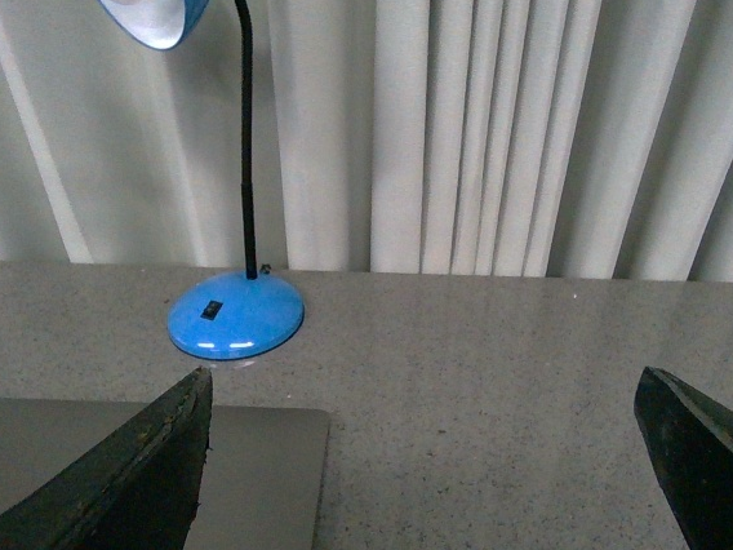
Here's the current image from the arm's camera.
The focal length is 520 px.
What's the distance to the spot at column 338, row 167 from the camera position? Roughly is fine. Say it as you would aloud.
Fifty-six centimetres.
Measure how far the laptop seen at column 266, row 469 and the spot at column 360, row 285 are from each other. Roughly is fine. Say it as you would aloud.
Twenty-seven centimetres.
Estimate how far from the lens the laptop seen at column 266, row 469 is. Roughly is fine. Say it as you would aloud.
Thirty-eight centimetres.
